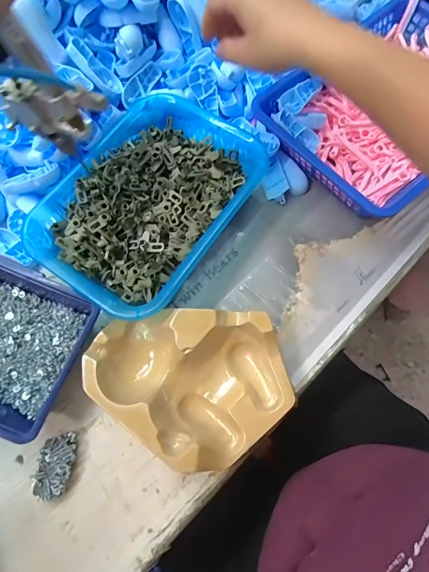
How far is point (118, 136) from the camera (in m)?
0.38
